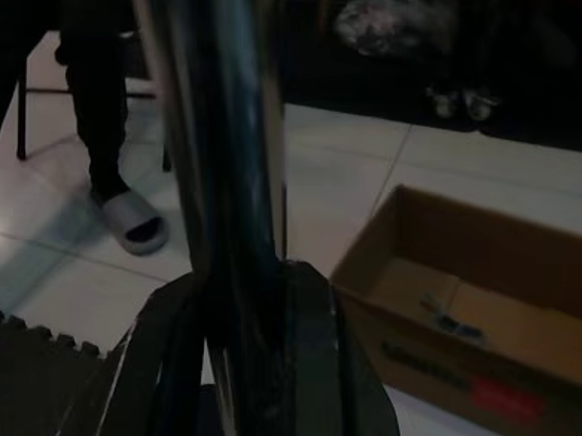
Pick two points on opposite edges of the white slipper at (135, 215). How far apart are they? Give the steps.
True span: about 9.1 cm
Edges: (112, 234), (150, 205)
Span in pixels = sqrt((150 - 112)^2 + (234 - 205)^2) = 48 px
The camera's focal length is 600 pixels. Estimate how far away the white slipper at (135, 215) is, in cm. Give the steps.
Distance = focal length * true span / span in pixels = 600 * 9.1 / 48 = 113.8 cm
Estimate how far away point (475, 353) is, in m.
0.75
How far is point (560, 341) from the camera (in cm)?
92.8
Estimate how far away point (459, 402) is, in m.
0.82
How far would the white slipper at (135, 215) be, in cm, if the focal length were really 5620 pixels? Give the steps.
Distance = focal length * true span / span in pixels = 5620 * 9.1 / 48 = 1065.5 cm
